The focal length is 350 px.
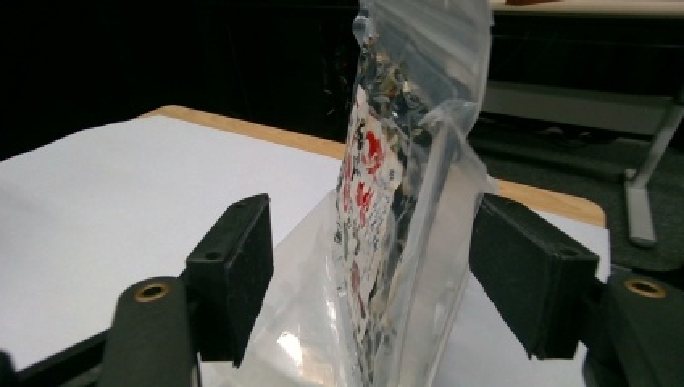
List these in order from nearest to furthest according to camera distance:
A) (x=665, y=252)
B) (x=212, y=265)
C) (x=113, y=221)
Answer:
(x=212, y=265)
(x=113, y=221)
(x=665, y=252)

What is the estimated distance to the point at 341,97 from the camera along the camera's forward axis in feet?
6.330

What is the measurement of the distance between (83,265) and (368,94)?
1.087 feet

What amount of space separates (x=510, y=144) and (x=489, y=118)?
22.7cm

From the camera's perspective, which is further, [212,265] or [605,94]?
[605,94]

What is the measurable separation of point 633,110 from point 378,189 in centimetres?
163.1

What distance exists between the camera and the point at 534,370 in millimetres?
248

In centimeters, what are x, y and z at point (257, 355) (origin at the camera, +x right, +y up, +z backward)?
(-6.0, -11.6, -25.0)

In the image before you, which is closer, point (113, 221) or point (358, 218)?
point (358, 218)

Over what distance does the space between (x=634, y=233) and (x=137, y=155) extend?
1.527 m

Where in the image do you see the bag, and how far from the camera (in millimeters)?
(396, 200), 148 millimeters

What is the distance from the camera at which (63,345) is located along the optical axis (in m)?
0.271

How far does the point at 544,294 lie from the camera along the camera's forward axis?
0.070m

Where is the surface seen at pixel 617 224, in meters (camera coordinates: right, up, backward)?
(1.047, -0.121, -1.322)

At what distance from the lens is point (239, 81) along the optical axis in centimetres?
152.7

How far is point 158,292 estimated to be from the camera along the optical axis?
0.213 ft

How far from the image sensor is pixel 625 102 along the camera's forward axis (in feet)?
4.391

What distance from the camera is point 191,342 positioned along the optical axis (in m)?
0.053
